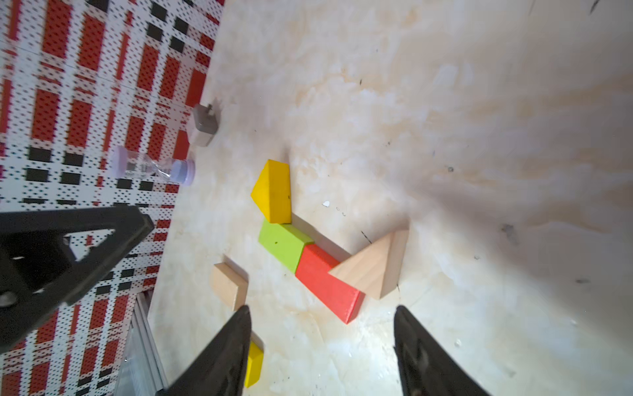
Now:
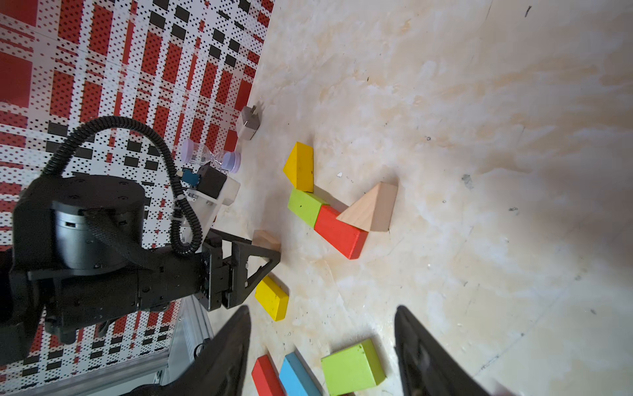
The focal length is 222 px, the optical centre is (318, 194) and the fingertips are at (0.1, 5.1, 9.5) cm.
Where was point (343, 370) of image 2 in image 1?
out of view
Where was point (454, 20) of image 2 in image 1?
[482, 13]
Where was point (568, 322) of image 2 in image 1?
out of view
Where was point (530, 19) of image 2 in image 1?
[596, 22]
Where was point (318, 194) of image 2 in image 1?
[298, 226]
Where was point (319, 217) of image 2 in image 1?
[301, 261]
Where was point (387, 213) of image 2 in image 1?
[397, 266]
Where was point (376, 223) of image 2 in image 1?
[387, 287]
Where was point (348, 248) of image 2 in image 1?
[343, 310]
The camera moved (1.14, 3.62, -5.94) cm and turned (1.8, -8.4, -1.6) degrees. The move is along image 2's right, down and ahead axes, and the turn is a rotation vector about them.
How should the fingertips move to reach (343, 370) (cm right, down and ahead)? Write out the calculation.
In image 1: out of view, so can't triangulate
Depth ~ 20.6 cm
Right of the camera ~ 2.4 cm
Down from the camera ~ 15.2 cm
From the fingertips = (right, down, depth) - fingertips = (2.4, 15.2, 20.6) - (0.1, 5.1, 9.5) = (2.3, 10.1, 11.1) cm
Between the fingers? no
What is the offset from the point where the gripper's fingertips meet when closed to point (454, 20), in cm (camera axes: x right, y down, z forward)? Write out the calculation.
In image 1: (482, 13)
Lens distortion: small
Corrected for the turn = (482, 13) rotated by (-1.8, 8.4, 1.6) degrees = (539, 7)
Shift in x = 539 - 454 = 85 px
Pixels from centre = 539 - 318 = 221 px
Depth = (focal length * move right - pixels from centre * move ahead) / shift = (222 * 1.14 - 221 * (-5.94)) / 85 = (253.08 - (-1312.74)) / 85 = 1565.82 / 85 = 18.4 cm
Right of the camera ~ 11.3 cm
Down from the camera ~ -13.5 cm
From the fingertips = (right, down, depth) - fingertips = (11.3, -13.5, 18.4) - (0.1, 5.1, 9.5) = (11.2, -18.6, 8.9) cm
Between the fingers? no
